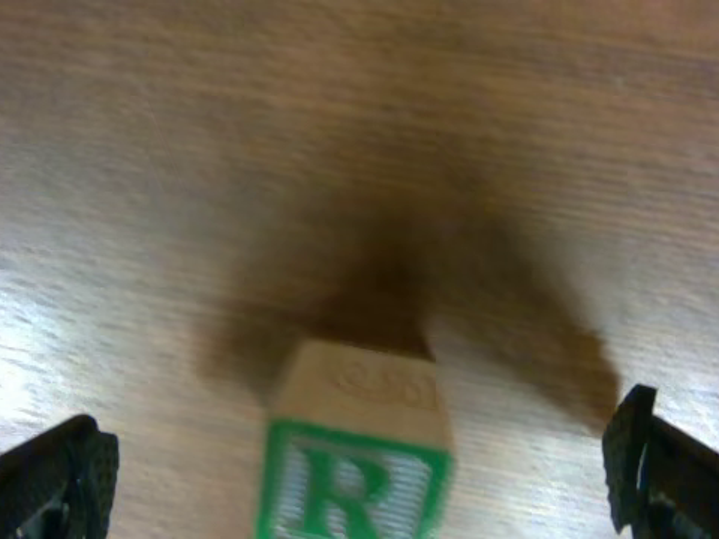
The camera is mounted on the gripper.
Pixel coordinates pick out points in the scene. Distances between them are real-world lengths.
The Euclidean distance from point <548, 267> to point <414, 26> measures 5.2 cm.
Measured point to point, point <403, 306> and point <304, 117> are 4.2 cm apart.
Point <548, 267> appears at a camera distance of 9.7 cm.
